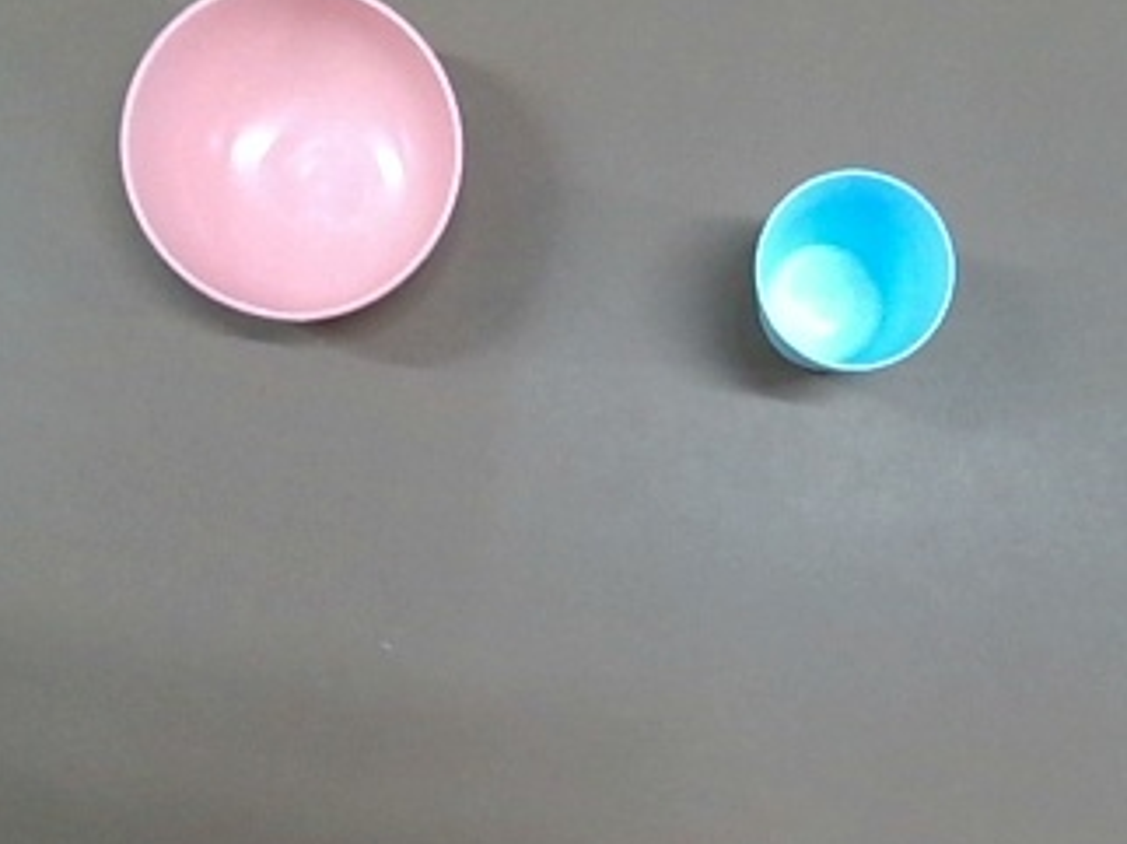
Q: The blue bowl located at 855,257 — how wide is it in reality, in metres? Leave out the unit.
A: 0.082
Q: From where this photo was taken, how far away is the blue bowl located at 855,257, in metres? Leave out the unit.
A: 0.583
